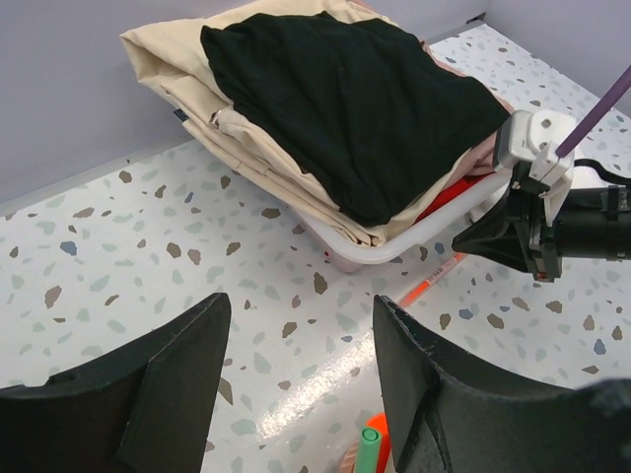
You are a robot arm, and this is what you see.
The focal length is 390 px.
Is distance camera to point x=52, y=214 smaller than 70 cm? Return a boolean.
Answer:
True
Give the depth of point x=567, y=361 relative to the camera. (Unit: centimetres) A rough figure will do.
Answer:
Approximately 39 cm.
Depth reading at point x=519, y=23? (Unit: centimetres) A rough figure will do.
Answer:
Approximately 75 cm.
Say the depth of point x=324, y=378. (Unit: centimetres) A rough figure will do.
Answer:
Approximately 35 cm.
In this picture, how far from the camera is point x=169, y=303? (Unit: centimetres) A rough figure will do.
Answer:
Approximately 37 cm.
How far does point x=138, y=54 lie from the point of view of this shot? (Unit: centimetres) A rough figure will do.
Answer:
Approximately 37 cm.
Could you estimate how far point x=457, y=213 is from the camera? (Unit: centimetres) A rough figure will do.
Answer:
Approximately 34 cm.
